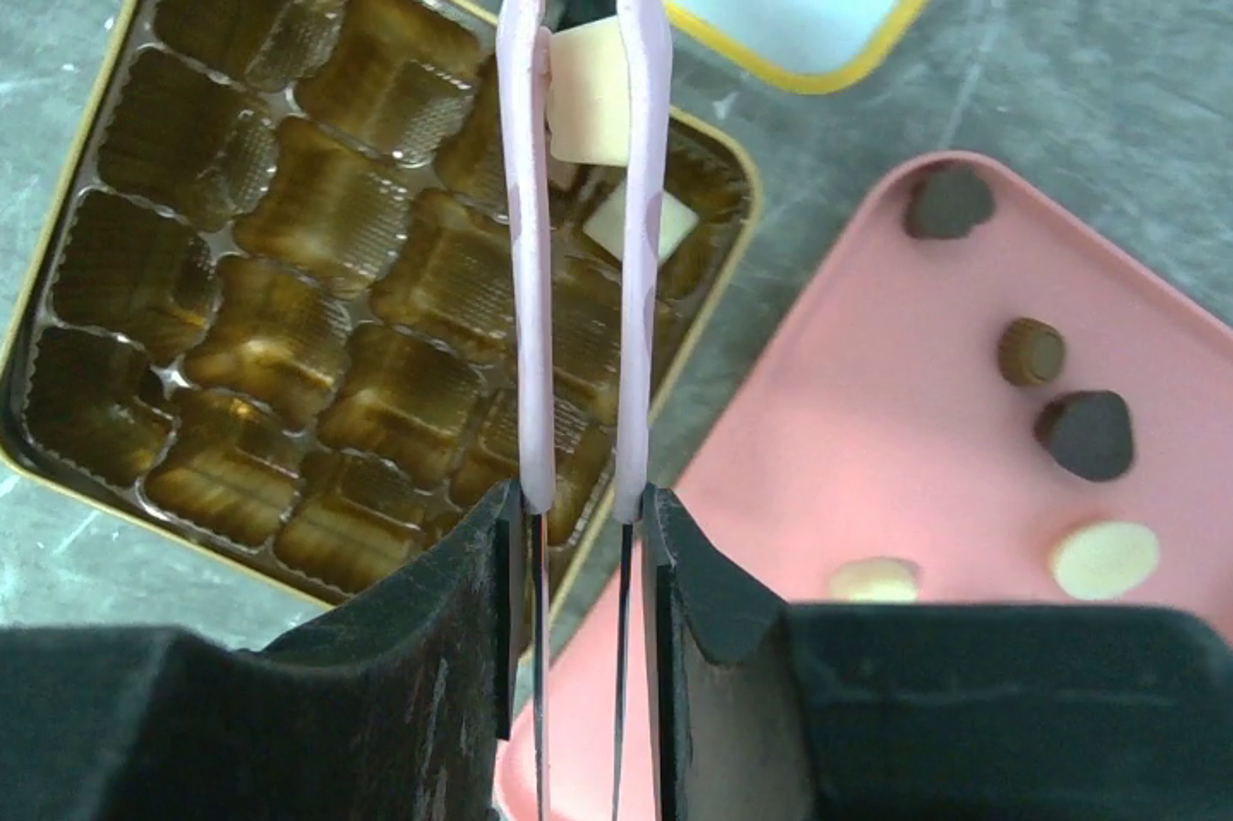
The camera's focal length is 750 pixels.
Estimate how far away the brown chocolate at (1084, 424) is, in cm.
27.3
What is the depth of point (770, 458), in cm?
28.0
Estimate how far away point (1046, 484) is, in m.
0.283
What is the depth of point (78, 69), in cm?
25.5
